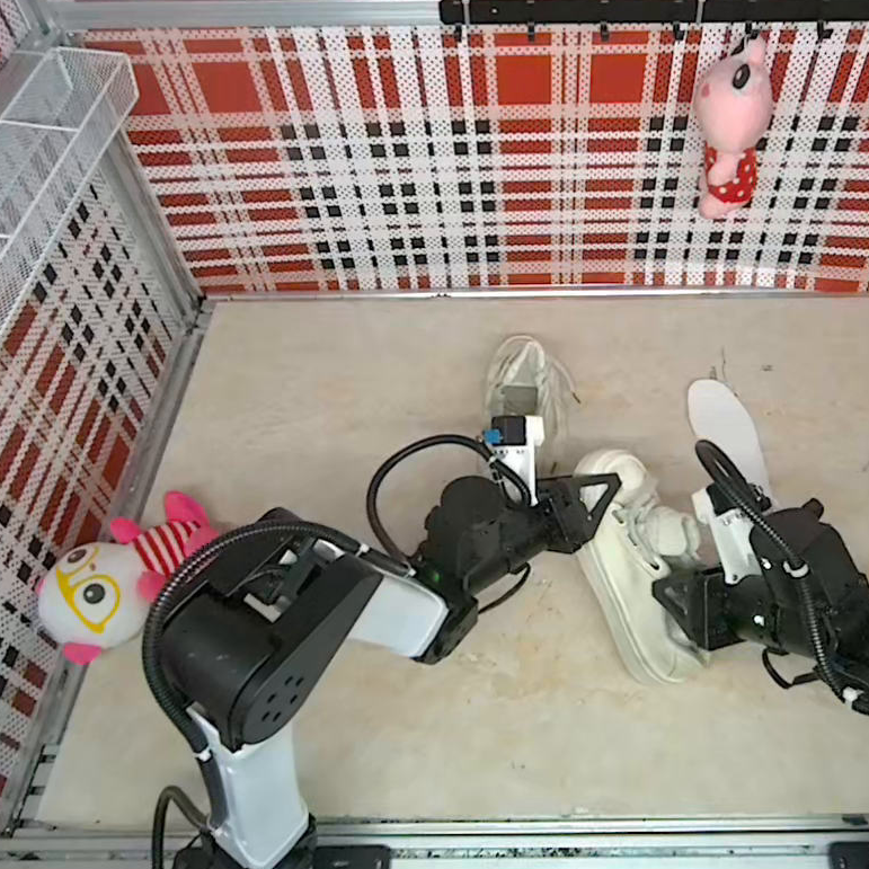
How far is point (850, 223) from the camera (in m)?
1.20
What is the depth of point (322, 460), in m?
1.06
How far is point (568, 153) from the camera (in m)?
1.11
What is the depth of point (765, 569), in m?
0.64
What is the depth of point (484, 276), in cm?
128.3
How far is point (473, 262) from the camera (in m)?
1.27
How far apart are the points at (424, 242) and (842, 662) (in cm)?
84.7
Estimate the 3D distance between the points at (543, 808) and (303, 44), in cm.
87.3
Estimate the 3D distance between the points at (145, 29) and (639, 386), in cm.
74.7
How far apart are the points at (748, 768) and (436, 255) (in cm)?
80.7
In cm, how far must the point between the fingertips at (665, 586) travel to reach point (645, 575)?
2.5
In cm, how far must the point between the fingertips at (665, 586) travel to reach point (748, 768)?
20.0
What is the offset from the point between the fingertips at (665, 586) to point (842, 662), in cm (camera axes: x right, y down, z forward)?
10.0, 0.2, -21.3
